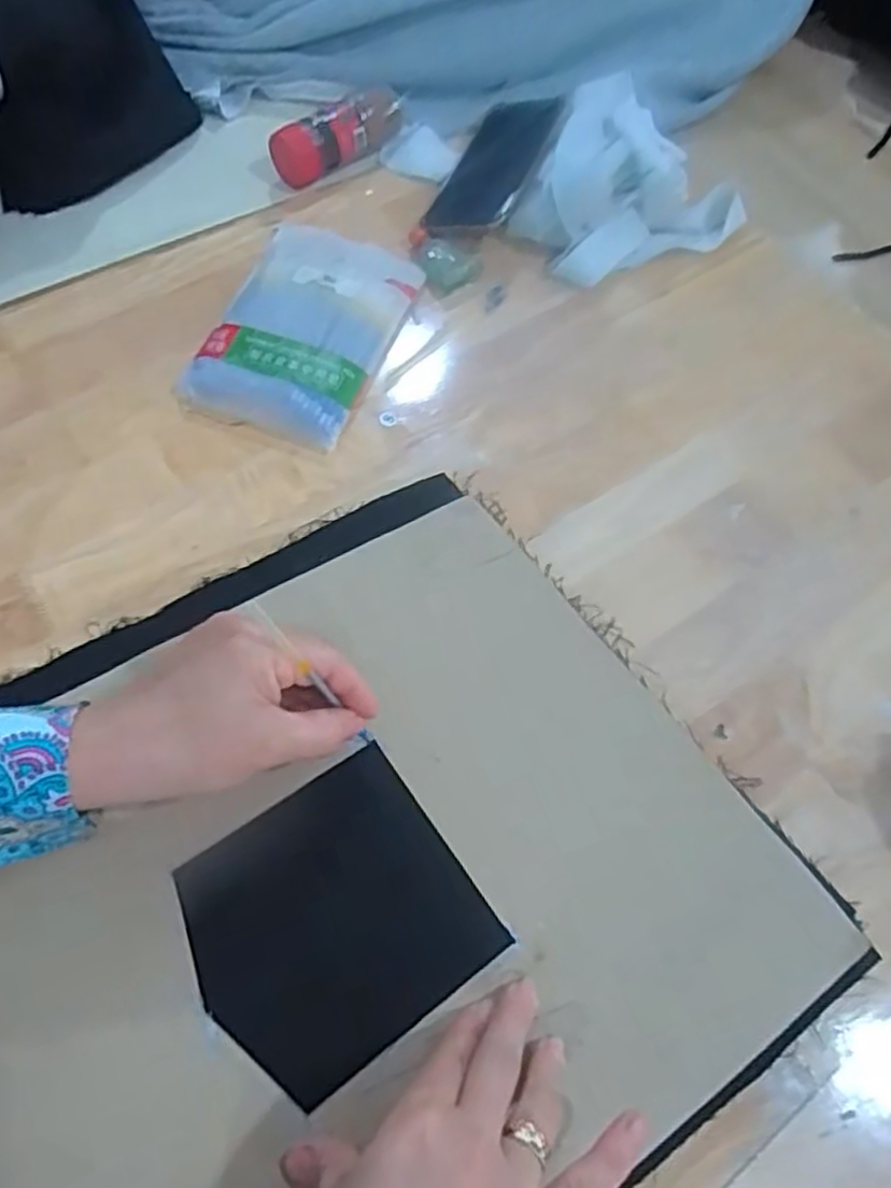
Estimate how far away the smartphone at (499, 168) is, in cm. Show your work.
Opposite edges: (415, 238), (565, 98)
True span across the line of sight ≈ 15.6 cm
Apparent span = √((565 − 415)² + (238 − 98)²) = 205 px
Focal length ≈ 780 px
Depth = focal length × true span ÷ apparent span = 780 × 15.6 ÷ 205 = 59.4 cm
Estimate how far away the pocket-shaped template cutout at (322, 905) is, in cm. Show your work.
Opposite edges: (209, 1015), (448, 846)
True span across the line of sight ≈ 13.4 cm
Apparent span = √((448 − 209)² + (1015 − 846)²) = 293 px
Depth = focal length × true span ÷ apparent span = 780 × 13.4 ÷ 293 = 35.7 cm
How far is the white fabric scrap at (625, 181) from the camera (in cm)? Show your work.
Opposite edges: (573, 94), (718, 246)
True span across the line of sight ≈ 15.8 cm
Apparent span = √((718 − 573)² + (246 − 94)²) = 210 px
Depth = focal length × true span ÷ apparent span = 780 × 15.8 ÷ 210 = 58.7 cm
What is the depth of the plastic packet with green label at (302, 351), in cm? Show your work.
Opposite edges: (358, 242), (249, 425)
True span across the line of sight ≈ 14.6 cm
Apparent span = √((358 − 249)² + (425 − 242)²) = 213 px
Depth = focal length × true span ÷ apparent span = 780 × 14.6 ÷ 213 = 53.5 cm
